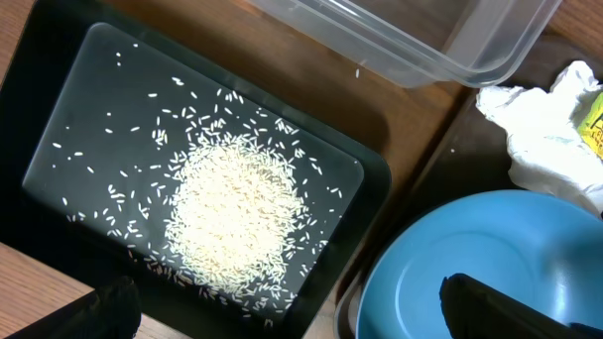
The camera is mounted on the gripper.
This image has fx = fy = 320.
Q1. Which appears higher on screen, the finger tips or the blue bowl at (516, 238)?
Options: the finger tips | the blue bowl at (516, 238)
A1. the blue bowl at (516, 238)

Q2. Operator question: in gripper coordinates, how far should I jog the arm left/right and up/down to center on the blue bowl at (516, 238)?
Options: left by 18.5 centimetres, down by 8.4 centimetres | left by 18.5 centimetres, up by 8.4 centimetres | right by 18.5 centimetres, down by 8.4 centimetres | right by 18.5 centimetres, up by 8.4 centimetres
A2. right by 18.5 centimetres, down by 8.4 centimetres

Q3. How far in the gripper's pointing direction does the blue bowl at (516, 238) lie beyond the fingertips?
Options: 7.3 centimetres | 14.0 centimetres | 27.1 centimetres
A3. 14.0 centimetres

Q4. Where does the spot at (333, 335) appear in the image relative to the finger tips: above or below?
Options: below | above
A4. below

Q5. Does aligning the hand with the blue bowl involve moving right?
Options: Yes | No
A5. Yes

